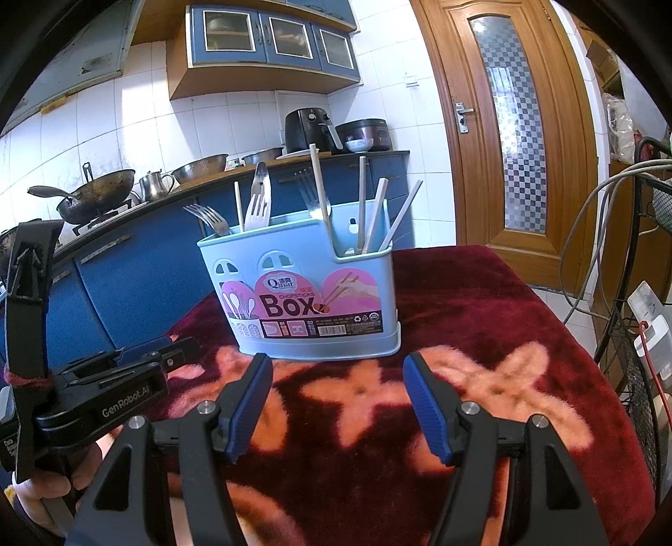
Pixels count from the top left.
Let me know the depth of pixel [444, 375].
a: 0.20 m
b: 0.11 m
c: 0.06 m
d: 0.35 m
a
Which of these two is further from the camera: pixel [344, 453], pixel [515, 371]?
a: pixel [515, 371]
b: pixel [344, 453]
a
What's the camera depth reading for pixel [502, 266]?
a: 0.36 m
b: 1.36 m
c: 2.65 m
d: 0.70 m
a
depth of pixel [445, 430]
a: 0.04 m
b: 0.07 m
b
Range to pixel [285, 424]?
a: 0.05 m
b: 0.02 m
c: 0.18 m
d: 0.09 m
c
Next, the distance between pixel [285, 424] and pixel [445, 430].
a: 0.15 m
b: 0.23 m
a
